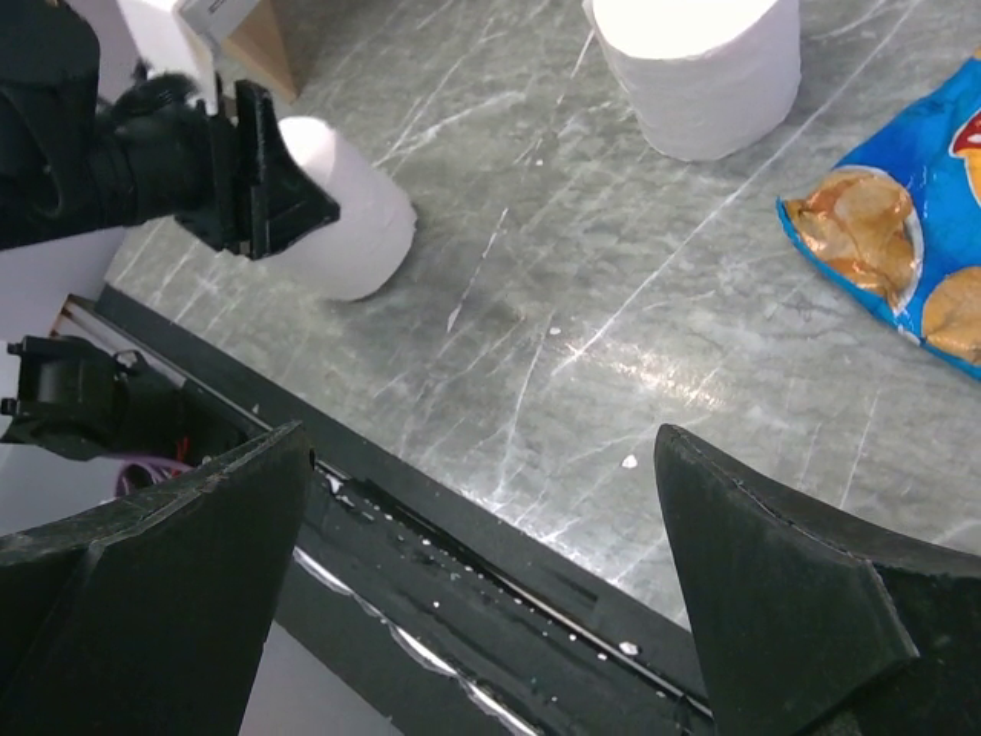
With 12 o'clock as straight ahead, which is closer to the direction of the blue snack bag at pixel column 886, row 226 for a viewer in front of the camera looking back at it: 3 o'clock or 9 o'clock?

9 o'clock.

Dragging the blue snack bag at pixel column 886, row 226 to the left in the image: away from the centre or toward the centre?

Toward the centre.

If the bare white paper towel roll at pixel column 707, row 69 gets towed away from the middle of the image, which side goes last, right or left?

Left.

